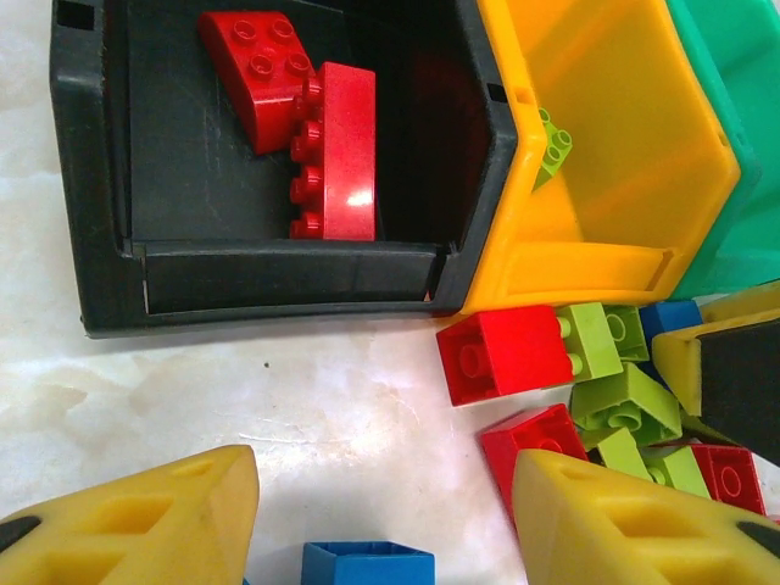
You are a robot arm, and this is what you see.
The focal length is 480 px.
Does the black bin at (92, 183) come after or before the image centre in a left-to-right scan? Before
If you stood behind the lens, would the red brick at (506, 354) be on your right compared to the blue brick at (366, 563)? Yes
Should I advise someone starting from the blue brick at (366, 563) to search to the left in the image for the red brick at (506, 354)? No
